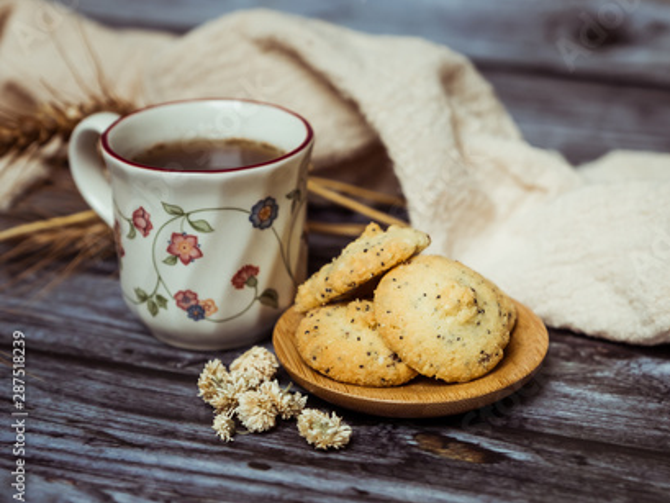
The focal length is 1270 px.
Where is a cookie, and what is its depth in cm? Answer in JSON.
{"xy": [443, 318], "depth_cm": 49.7}
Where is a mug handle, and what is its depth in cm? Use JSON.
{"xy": [92, 164], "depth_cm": 57.0}
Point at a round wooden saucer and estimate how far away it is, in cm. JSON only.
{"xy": [421, 387], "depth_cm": 49.9}
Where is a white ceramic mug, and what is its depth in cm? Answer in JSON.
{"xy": [200, 218], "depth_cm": 51.7}
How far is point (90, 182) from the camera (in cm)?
56.8
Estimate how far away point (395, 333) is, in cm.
49.5
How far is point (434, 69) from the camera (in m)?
0.641
